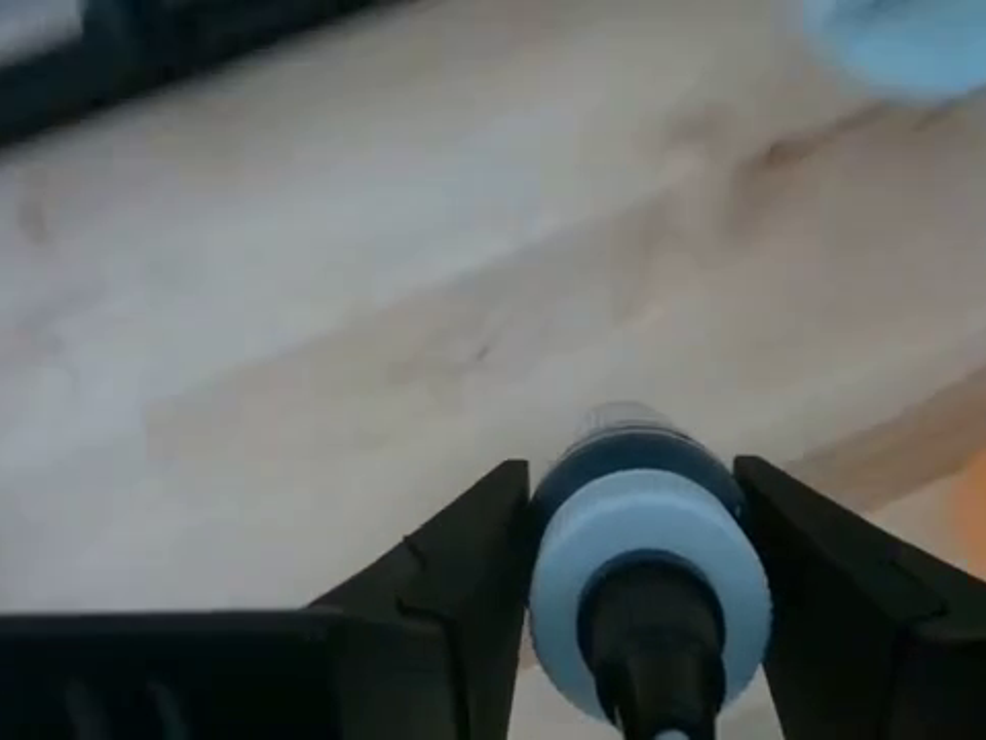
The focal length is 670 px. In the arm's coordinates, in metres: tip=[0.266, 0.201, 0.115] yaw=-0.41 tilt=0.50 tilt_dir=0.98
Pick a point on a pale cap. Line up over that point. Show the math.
Pale cap: pixel (650, 519)
Where the gripper would land: (639, 493)
Offset right in the image ≈ -0.006 m
Offset up in the image ≈ -0.002 m
Image right, in the arm's axes = (cos(yaw), sin(yaw)) = (cos(-0.41), sin(-0.41)) = (0.917, -0.399)
Image up, in the arm's axes = (-sin(yaw), cos(yaw)) = (0.399, 0.917)
Move = offset right × image right + offset up × image up = -0.006 × (0.917, -0.399) + (-0.002) × (0.399, 0.917) = (-0.006, 0.001) m
New position = tip + move = (0.266, 0.201) + (-0.006, 0.001) = (0.260, 0.202) m
Distance to move = √((-0.006)² + 0.001²) = 0.006 m
Lined up to begin with (within 0.02 m)? 0.006 < 0.02, so yes
